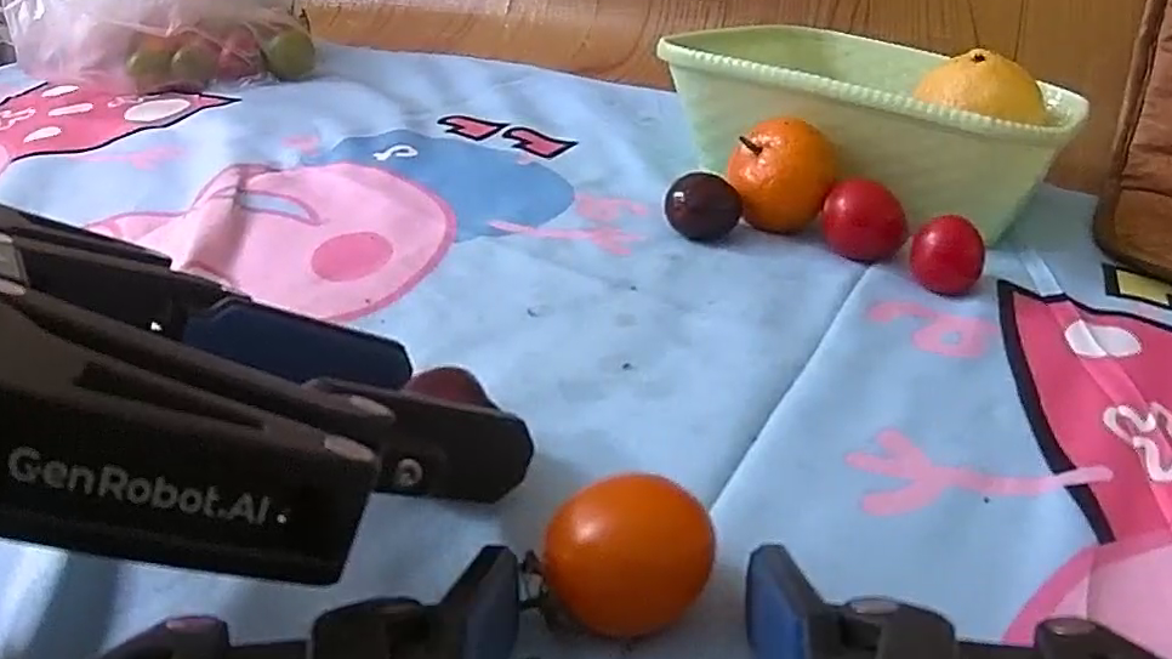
So which is further, the orange tomato at (630, 551) or the green basket at (893, 143)? Tell me briefly.
The green basket is further away.
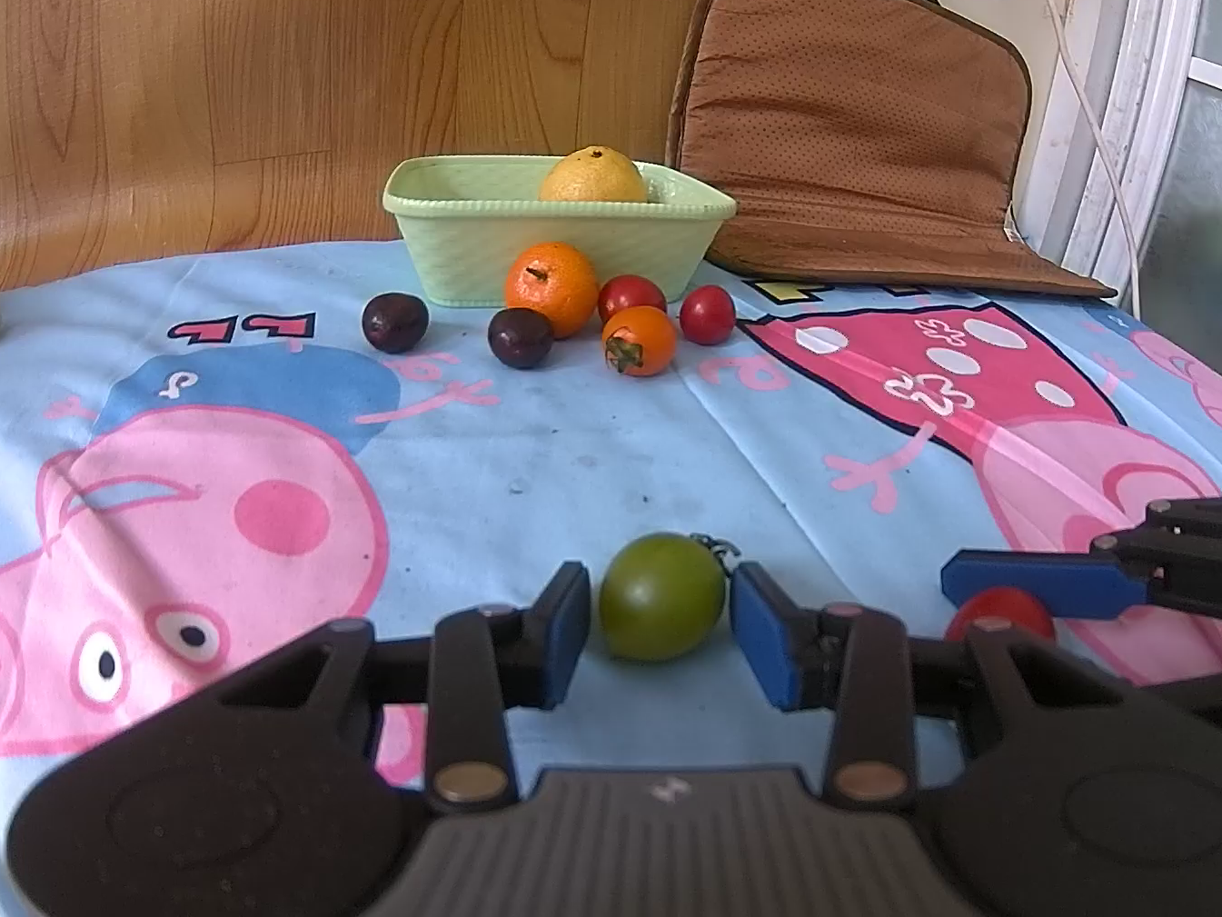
So which is further, the tangerine at (552, 285) or the green tomato at (660, 598)? Tell me briefly.
The tangerine is further away.
